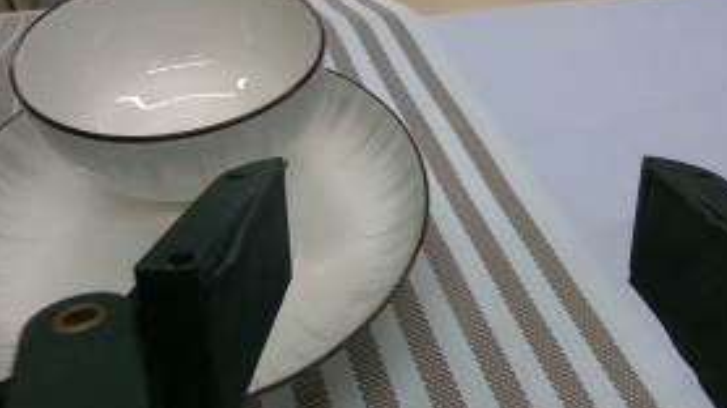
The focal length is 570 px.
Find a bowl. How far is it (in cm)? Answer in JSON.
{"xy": [166, 69], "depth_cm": 25.3}
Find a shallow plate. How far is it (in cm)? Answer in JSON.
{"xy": [37, 239], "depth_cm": 22.3}
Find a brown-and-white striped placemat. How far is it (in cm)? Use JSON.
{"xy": [506, 370], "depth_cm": 21.3}
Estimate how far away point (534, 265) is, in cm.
24.9
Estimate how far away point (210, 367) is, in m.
0.069
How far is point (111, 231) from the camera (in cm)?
23.6
